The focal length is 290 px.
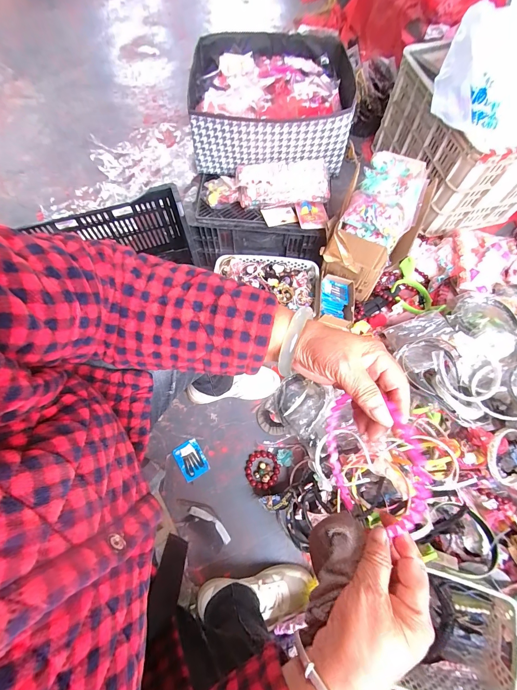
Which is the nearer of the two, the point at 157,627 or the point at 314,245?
the point at 157,627

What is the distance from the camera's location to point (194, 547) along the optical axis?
0.67 m

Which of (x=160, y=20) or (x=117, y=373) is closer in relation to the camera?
(x=117, y=373)

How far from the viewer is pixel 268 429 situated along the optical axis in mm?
767

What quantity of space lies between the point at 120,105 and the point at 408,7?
4.290ft

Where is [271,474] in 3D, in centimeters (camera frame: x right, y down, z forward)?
(3.3, 31.6, 72.1)

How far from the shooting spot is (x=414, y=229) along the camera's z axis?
68.2 cm

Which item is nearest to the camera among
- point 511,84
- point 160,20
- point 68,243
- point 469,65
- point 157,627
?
point 68,243

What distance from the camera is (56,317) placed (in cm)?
22.0

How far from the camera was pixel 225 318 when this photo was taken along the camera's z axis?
0.919 feet

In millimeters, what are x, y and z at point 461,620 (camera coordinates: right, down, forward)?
(401, 545, 582)

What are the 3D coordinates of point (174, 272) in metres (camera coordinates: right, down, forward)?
(-0.085, -0.073, 0.297)

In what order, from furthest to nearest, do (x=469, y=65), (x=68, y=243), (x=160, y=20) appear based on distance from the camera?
(x=160, y=20)
(x=469, y=65)
(x=68, y=243)

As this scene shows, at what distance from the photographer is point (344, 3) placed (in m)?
1.44

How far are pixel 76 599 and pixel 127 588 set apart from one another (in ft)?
0.16

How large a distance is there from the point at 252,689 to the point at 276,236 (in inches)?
32.80

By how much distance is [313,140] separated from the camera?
0.73 m

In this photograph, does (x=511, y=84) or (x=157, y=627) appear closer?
(x=157, y=627)

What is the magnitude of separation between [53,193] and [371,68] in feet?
4.57

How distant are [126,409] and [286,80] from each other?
2.841ft

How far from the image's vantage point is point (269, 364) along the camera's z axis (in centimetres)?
83.1

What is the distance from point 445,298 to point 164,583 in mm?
1005

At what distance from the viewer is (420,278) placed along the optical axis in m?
0.93
